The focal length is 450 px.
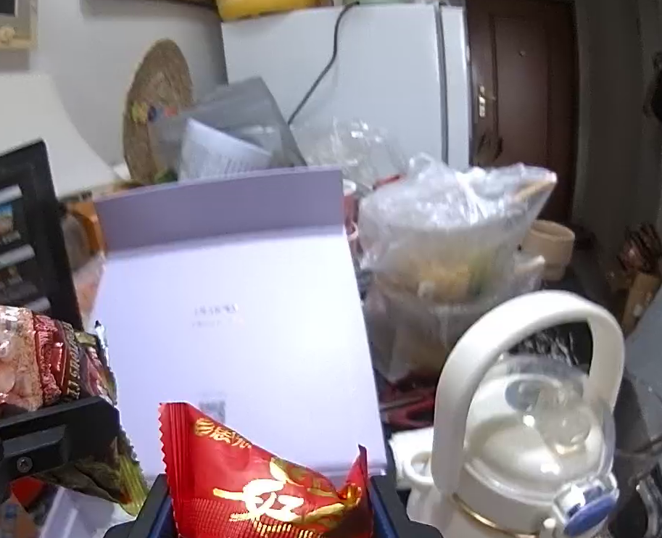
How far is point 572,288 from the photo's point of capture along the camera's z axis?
626 millimetres

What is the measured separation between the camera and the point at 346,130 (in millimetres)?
654

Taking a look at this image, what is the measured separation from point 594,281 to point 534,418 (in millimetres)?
2779

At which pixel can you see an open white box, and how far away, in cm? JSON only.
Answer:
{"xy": [225, 336], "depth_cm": 31.9}

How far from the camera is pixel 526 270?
41.4cm

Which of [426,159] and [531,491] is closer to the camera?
[531,491]

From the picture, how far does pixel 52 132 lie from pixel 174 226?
12.56 inches

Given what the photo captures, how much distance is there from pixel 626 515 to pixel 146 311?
1.276ft

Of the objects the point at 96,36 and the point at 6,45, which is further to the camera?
the point at 96,36

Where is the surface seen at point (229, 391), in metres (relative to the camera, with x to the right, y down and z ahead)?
(-0.069, 0.082, 0.288)

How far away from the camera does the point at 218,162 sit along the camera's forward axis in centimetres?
47.8

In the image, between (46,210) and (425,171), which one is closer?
(46,210)

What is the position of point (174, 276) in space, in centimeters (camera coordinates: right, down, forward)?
(-13.1, 0.4, 36.1)

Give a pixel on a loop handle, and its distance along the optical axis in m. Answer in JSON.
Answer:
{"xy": [451, 404], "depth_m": 0.151}

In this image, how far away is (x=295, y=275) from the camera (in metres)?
0.361

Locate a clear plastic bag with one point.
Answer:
[450,249]

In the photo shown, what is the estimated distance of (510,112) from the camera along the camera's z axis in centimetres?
333.4

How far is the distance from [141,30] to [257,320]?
0.725 m

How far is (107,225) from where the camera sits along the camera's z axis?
374mm

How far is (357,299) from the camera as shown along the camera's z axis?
13.55 inches
